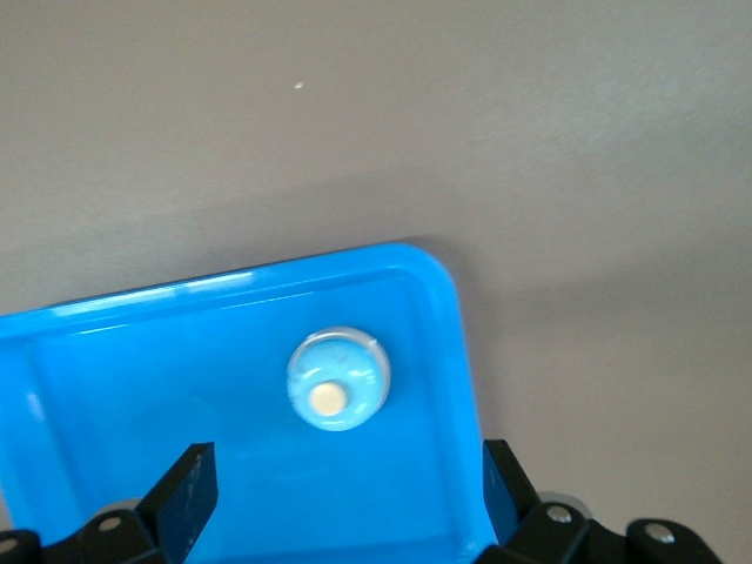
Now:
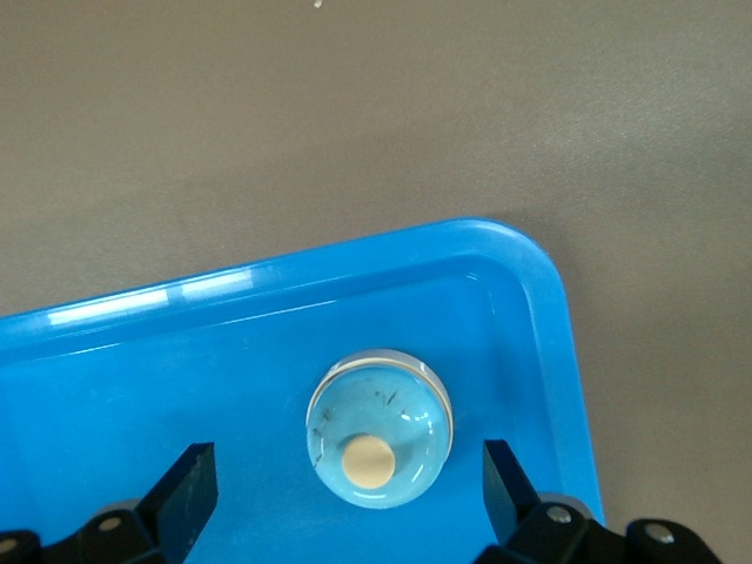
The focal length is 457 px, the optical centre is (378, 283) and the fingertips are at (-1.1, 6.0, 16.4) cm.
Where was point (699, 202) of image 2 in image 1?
[553, 232]
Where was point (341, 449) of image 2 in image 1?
[310, 392]
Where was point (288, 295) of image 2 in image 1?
[273, 291]
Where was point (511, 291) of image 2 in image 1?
[423, 293]
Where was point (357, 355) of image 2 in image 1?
[324, 330]
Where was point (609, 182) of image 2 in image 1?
[494, 217]
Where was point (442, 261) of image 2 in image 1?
[381, 271]
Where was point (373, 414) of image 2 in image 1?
[332, 370]
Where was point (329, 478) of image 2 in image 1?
[301, 411]
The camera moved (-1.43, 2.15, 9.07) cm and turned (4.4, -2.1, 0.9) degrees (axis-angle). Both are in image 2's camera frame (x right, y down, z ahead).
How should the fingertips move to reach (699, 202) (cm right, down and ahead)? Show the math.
Match in image 1: (553, 232)
Lens distortion: small
With the camera's turn undone = (553, 232) rotated by (-4.4, 2.1, -0.9) degrees = (571, 264)
Disparity in x = 571 - 699 = -128 px
Pixels from centre = 571 - 378 = 193 px
Depth = (focal length * move right - pixels from centre * move ahead) / disparity = (457 * (-1.43) - 193 * 9.07) / (-128) = (-653.51 - 1750.51) / (-128) = -2404.02 / (-128) = 18.8 cm
Right of the camera: about 13.4 cm
Down from the camera: about -3.4 cm
Offset = (right, down, depth) - fingertips = (13.4, -3.4, 18.8) - (-1.1, 6.0, 16.4) = (14.5, -9.4, 2.4) cm
Between the fingers? no
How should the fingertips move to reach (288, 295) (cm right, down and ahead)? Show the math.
Match in image 1: (273, 291)
Lens distortion: small
With the camera's turn undone = (273, 291) rotated by (-4.4, 2.1, -0.9) degrees = (290, 328)
Disparity in y = 328 - 295 = 33 px
Pixels from centre = 328 - 283 = 45 px
Depth = (focal length * move down - pixels from centre * move ahead) / disparity = (457 * 2.15 - 45 * 9.07) / 33 = (982.55 - 408.15) / 33 = 574.4 / 33 = 17.4 cm
Right of the camera = (x - centre x) * depth / focal length = (288 - 378) * 17.4 / 457 = -3.4 cm
Down from the camera = (y - centre y) * depth / focal length = (295 - 283) * 17.4 / 457 = 0.5 cm
Offset = (right, down, depth) - fingertips = (-3.4, 0.5, 17.4) - (-1.1, 6.0, 16.4) = (-2.3, -5.5, 1.0) cm
Between the fingers? no
